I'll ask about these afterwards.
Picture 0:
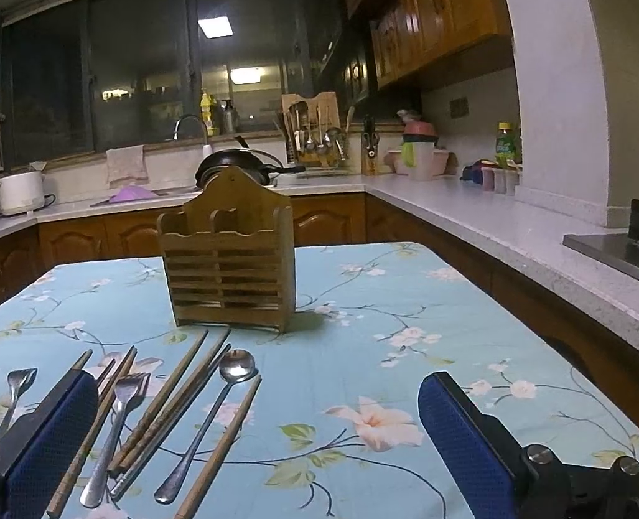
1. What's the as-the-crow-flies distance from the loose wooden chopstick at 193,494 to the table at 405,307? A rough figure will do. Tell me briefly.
~342 millimeters
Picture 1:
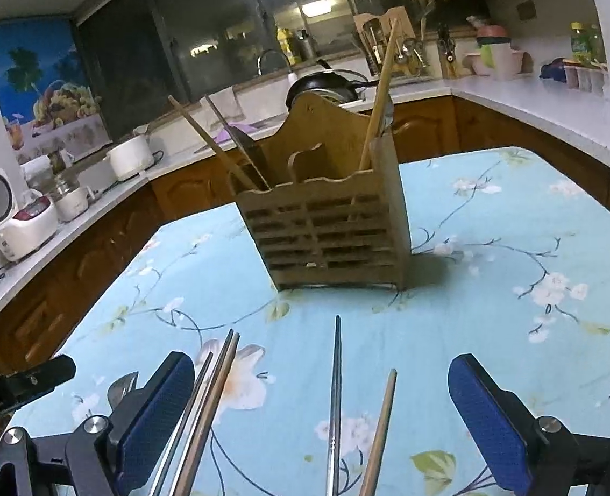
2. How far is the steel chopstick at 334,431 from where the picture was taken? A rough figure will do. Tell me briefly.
About 194 millimeters.
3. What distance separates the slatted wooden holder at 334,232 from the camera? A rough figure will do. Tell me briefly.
Roughly 295 millimeters.
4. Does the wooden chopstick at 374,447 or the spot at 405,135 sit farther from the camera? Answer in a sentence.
The more distant is the spot at 405,135.
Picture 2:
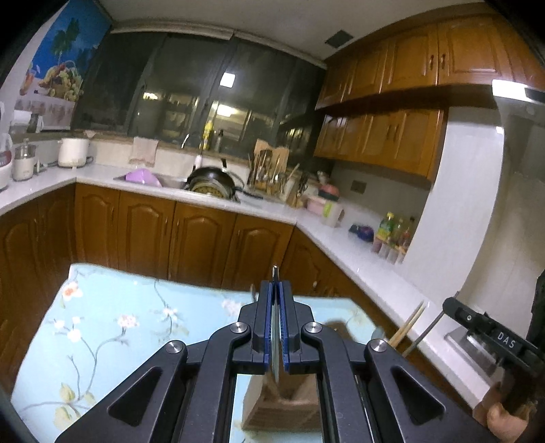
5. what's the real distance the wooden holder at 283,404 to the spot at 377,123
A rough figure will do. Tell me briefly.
About 1374 millimeters, straight-line.
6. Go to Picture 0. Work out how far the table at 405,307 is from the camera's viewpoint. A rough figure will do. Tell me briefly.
Depth: 475 millimeters.
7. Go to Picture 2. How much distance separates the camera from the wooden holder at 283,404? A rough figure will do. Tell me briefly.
Approximately 146 millimeters.
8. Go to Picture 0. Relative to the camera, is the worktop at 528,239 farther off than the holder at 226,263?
yes
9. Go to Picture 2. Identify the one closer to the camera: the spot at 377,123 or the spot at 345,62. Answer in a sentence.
The spot at 377,123 is closer.
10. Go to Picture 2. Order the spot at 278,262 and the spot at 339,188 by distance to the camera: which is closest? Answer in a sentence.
The spot at 278,262 is closer to the camera.
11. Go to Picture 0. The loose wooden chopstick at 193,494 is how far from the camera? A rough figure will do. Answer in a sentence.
The camera is 202 millimeters from the loose wooden chopstick at 193,494.
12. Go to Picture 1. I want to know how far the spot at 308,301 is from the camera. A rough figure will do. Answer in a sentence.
The depth is 326 millimeters.
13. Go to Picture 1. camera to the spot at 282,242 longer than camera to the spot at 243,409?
yes
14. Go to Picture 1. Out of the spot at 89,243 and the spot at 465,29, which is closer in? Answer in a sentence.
The spot at 89,243 is nearer.
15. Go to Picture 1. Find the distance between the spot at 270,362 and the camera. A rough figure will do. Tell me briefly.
Roughly 270 millimeters.
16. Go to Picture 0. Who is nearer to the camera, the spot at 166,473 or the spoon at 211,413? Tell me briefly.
Closer: the spot at 166,473
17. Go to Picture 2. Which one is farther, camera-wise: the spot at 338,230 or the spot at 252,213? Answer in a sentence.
The spot at 338,230 sits farther back.
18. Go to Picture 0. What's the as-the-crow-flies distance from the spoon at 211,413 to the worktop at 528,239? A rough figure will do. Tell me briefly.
Estimated: 538 millimeters.
